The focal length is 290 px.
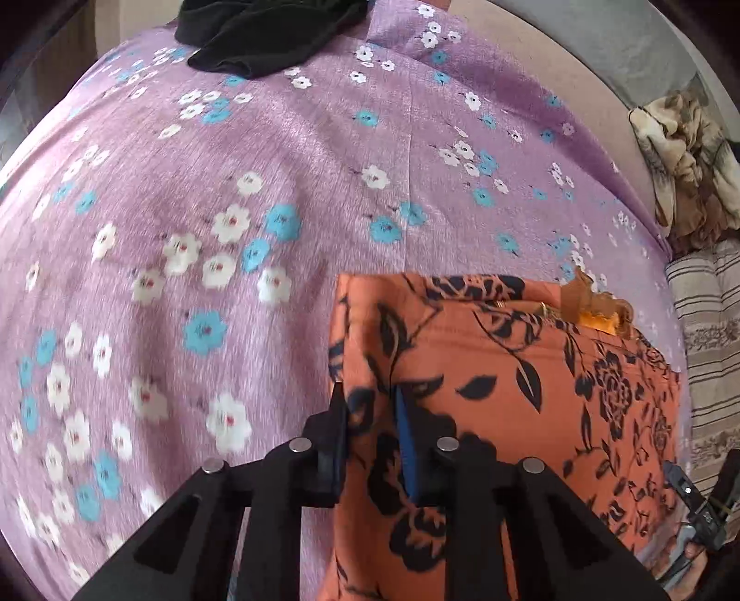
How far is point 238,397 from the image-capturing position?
0.370 feet

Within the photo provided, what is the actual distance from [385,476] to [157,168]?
0.235 metres

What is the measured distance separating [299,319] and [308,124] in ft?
0.574

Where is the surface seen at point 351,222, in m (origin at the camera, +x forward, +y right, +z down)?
(0.168, -0.011, -0.059)

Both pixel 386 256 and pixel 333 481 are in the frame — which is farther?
pixel 386 256

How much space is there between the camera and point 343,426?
0.089 metres

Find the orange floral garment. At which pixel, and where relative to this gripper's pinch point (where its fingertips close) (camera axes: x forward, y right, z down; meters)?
(509,393), offset (0.001, 0.073, 0.005)

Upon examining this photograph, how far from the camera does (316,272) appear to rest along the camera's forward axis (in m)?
0.148

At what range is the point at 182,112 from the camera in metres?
0.165

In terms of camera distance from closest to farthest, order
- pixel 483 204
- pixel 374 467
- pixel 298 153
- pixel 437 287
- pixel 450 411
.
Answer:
pixel 374 467, pixel 450 411, pixel 437 287, pixel 298 153, pixel 483 204

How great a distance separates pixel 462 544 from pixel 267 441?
0.094 m

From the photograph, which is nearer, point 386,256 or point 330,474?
point 330,474

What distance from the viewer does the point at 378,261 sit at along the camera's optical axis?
162 millimetres

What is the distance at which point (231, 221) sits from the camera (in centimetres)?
14.3

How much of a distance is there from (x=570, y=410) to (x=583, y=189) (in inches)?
15.28

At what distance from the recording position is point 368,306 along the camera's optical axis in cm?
10.8

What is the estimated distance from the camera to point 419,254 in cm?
17.4

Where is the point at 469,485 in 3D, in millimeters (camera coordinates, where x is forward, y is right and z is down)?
(57, 24, 40)
